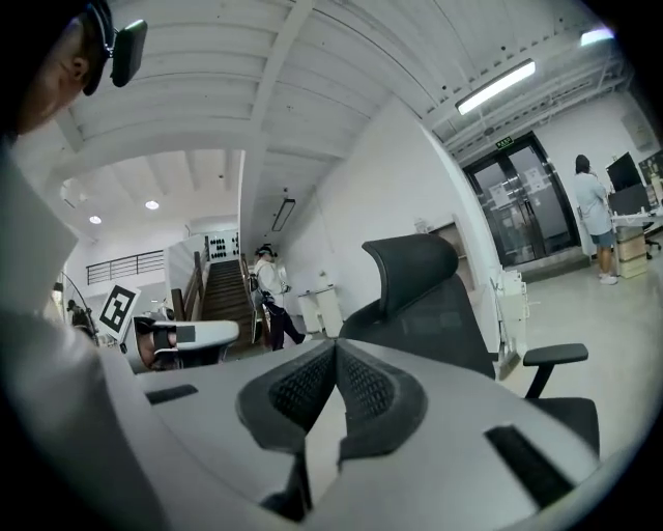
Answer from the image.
Of the two, point (447, 338) and point (339, 262), which is closest to the camera?
A) point (447, 338)
B) point (339, 262)
-> A
Need the farther of point (409, 175) and point (312, 190) from the camera.
A) point (312, 190)
B) point (409, 175)
-> A
For this image, determine the depth of point (452, 270).
A) 0.4 meters
B) 0.2 meters
-> A
Compare point (369, 228) with point (334, 212): which one is closer to the camera?
A) point (334, 212)
B) point (369, 228)
-> B
If you measured straight from point (369, 228) to point (447, 338) with a ruler, what would you get?
A) 1.7 meters
B) 1.0 meters
C) 2.8 meters
-> A
